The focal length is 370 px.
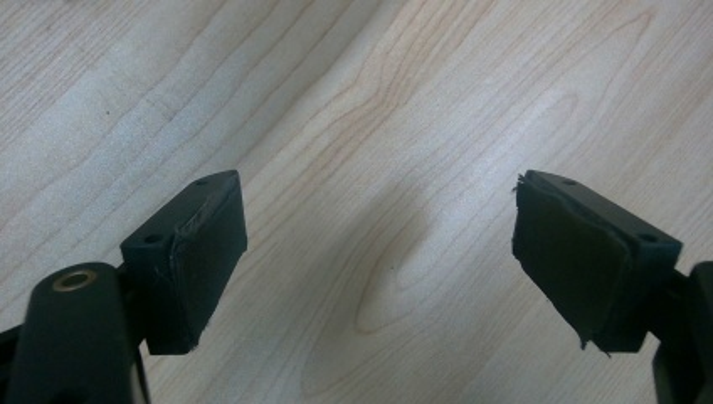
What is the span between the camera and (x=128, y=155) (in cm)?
12.4

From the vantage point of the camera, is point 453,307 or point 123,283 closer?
point 123,283

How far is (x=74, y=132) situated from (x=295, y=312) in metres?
0.097

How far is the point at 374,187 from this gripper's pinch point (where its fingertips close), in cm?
2.7

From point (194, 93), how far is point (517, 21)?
0.125 meters

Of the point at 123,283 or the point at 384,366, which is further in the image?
the point at 384,366

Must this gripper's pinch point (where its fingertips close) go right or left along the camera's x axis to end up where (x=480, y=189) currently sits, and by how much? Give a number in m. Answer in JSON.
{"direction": "right", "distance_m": 0.043}

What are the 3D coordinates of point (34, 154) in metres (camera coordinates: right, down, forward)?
(-0.107, -0.016, 0.120)

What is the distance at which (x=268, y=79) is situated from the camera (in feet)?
0.426

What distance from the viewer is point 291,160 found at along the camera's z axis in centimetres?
13.1

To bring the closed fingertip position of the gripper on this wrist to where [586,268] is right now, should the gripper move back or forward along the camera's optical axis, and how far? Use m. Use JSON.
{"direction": "back", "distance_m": 0.031}

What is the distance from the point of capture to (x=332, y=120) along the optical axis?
133mm

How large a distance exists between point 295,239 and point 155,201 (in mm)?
50

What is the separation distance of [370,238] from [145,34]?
106 millimetres

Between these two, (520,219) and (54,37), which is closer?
(520,219)

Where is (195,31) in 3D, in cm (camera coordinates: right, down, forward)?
(-5.6, -6.0, 12.7)

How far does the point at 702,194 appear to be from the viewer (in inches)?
6.01

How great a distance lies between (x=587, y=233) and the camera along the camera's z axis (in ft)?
0.247

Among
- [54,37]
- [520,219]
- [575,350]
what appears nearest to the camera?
[520,219]

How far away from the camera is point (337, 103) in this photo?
13.3 cm

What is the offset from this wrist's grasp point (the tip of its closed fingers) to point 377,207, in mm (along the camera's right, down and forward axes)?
(3, 7, 27)

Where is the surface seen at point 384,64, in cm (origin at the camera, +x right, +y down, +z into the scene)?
(1.0, -5.1, 13.5)

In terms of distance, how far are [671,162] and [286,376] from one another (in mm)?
177

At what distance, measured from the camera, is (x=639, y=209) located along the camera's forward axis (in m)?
0.149

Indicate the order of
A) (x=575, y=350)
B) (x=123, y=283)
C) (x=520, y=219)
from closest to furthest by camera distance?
(x=123, y=283) → (x=520, y=219) → (x=575, y=350)

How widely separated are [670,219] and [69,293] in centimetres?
20.1

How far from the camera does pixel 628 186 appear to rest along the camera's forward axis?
148 millimetres
